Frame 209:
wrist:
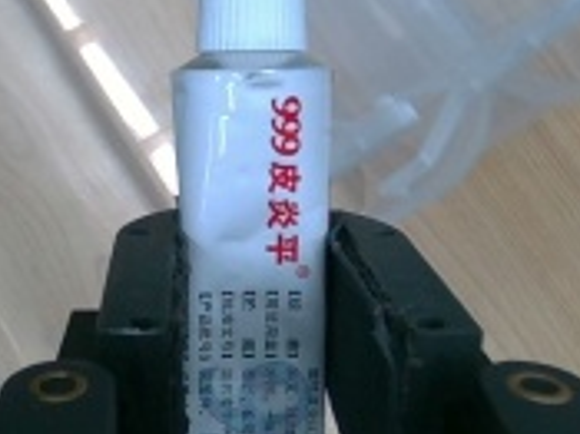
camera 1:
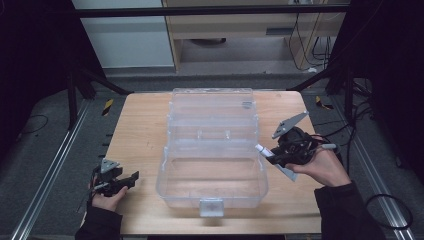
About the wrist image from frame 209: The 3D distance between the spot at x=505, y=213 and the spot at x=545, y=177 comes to 2.5 centimetres.
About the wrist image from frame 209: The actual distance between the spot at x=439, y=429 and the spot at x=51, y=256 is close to 23.0 centimetres.
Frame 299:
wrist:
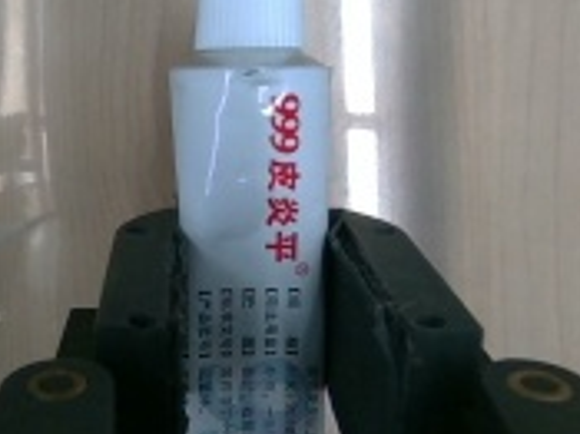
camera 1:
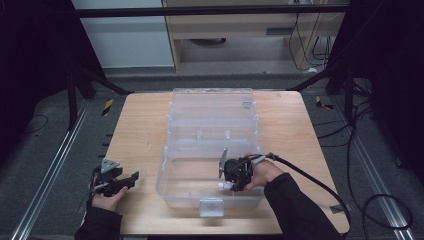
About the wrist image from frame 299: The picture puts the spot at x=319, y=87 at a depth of 9.2 centimetres.
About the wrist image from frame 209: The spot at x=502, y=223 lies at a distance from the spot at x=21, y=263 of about 19.9 centimetres.
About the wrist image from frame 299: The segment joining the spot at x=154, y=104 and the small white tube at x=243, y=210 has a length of 4.7 centimetres.
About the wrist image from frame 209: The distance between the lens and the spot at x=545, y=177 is 32.3 centimetres.
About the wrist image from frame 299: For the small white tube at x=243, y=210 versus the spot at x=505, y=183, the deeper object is the spot at x=505, y=183.
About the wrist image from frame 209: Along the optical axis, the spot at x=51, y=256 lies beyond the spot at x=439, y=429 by 20.1 centimetres.
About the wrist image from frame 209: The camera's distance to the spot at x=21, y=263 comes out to 27.7 centimetres.
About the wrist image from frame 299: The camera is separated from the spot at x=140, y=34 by 13.0 centimetres.
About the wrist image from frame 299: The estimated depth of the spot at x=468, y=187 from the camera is 14.1 centimetres.
